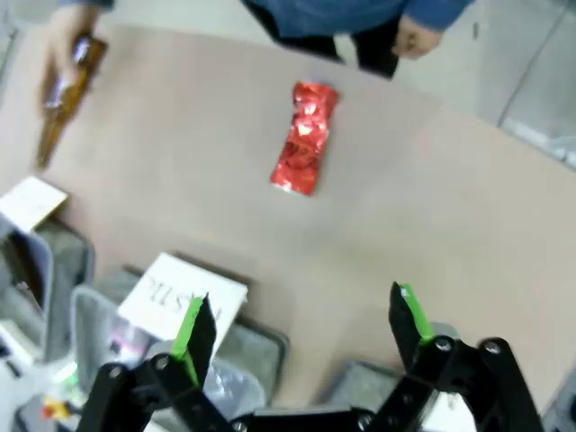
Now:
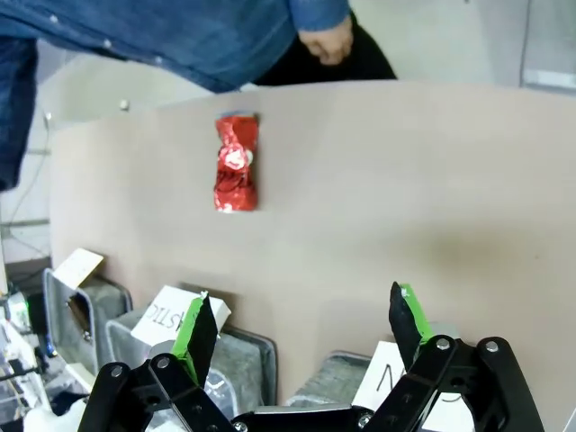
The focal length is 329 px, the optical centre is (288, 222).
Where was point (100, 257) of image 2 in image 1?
[62, 195]
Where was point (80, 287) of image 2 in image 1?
[36, 231]
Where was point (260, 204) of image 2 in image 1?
[318, 191]
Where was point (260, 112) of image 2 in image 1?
[342, 91]
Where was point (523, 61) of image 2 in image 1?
[508, 110]
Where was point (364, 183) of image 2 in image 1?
[434, 202]
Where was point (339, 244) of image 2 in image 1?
[393, 253]
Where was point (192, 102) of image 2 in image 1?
[252, 47]
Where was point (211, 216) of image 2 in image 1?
[244, 185]
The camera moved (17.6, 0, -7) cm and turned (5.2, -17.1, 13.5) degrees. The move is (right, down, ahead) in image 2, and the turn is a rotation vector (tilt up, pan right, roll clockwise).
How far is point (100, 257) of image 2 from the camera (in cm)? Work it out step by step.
In image 1: (62, 195)
Lens distortion: too large to triangulate
Estimated depth ~ 61.0 cm
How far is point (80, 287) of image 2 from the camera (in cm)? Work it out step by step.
In image 1: (36, 231)
Lens distortion: too large to triangulate
Estimated depth ~ 55.7 cm
